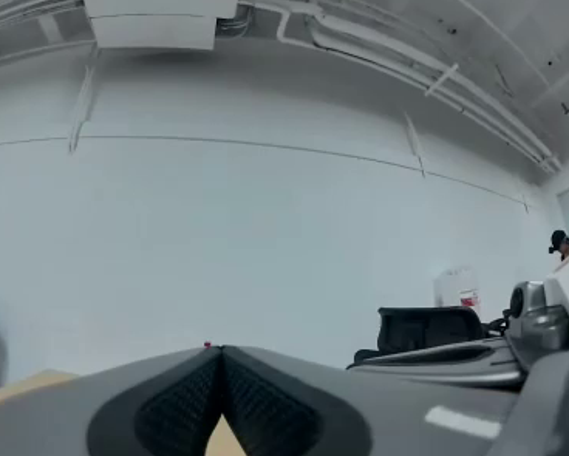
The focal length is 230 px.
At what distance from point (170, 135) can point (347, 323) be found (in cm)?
157.7

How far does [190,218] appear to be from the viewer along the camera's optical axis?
3.891ft

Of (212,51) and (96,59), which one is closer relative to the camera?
(96,59)

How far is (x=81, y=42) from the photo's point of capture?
45.18 inches

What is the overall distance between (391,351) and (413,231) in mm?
1266

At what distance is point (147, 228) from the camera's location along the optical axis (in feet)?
3.552

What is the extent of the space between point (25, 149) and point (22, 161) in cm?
10.4

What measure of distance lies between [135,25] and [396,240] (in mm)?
2349

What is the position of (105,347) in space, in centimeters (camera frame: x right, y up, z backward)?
(-83.1, -59.2, -82.9)

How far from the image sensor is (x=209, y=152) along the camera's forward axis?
135.5 centimetres

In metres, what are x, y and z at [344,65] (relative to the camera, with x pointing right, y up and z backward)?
(0.697, 1.688, -2.234)

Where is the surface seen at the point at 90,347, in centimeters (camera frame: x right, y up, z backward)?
(-90.9, -59.6, -79.7)

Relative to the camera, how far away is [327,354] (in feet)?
4.010

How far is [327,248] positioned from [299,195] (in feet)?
1.195

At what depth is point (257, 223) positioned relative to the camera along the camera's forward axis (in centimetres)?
131.6

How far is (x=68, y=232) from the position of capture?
906 mm

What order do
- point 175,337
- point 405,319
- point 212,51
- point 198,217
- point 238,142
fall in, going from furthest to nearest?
1. point 212,51
2. point 238,142
3. point 198,217
4. point 175,337
5. point 405,319

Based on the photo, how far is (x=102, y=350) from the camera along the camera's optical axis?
0.818m

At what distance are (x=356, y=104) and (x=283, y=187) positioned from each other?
125.1 cm

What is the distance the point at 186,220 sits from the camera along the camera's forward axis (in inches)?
46.19

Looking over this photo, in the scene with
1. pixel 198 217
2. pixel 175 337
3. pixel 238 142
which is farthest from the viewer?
pixel 238 142

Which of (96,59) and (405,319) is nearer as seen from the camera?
(405,319)
